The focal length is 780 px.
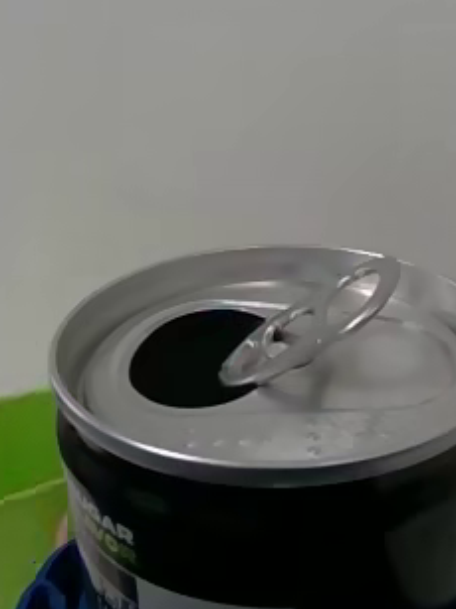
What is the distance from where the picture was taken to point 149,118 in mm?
527

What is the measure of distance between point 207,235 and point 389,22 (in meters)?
0.193

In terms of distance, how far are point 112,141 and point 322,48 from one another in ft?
0.636

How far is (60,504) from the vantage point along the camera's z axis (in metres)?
0.464

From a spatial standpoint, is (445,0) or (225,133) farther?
(225,133)

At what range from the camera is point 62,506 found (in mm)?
465

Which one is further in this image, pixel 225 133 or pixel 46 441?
pixel 46 441

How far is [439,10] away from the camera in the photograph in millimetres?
374

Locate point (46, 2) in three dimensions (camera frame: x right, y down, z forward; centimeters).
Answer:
(-12.9, -21.4, 55.6)

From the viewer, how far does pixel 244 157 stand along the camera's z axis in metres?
0.484

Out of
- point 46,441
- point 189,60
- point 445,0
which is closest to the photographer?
point 445,0

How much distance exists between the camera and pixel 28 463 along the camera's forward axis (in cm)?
59.4

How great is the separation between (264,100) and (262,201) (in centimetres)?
6.3

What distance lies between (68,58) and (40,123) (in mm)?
67

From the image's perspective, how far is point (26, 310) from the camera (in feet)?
2.341

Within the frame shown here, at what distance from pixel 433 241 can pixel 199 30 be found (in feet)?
0.637

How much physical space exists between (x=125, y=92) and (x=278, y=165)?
5.27 inches

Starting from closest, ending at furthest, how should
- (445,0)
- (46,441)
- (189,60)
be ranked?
(445,0), (189,60), (46,441)

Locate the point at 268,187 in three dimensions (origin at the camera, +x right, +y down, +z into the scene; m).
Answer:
(0.025, -0.072, 0.480)

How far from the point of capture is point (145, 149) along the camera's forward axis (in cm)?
54.1

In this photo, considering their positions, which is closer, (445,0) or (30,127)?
(445,0)

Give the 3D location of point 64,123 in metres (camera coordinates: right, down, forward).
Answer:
(-0.122, -0.135, 0.588)

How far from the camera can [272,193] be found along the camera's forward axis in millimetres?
479
